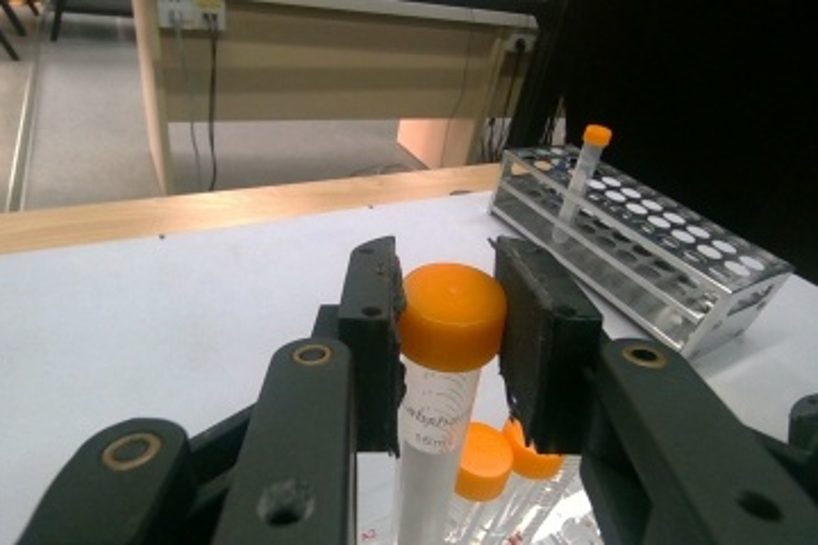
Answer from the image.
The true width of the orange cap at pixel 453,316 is 1.9 cm.
